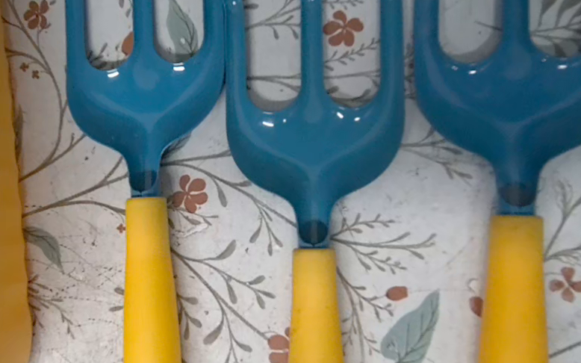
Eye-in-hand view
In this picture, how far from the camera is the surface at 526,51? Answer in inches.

8.1

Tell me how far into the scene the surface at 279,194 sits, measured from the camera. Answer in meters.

0.207

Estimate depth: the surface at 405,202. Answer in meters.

0.215

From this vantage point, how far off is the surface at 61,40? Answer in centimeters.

23.2

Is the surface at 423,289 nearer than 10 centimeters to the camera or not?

Nope.

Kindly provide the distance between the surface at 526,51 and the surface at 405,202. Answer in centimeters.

6.9

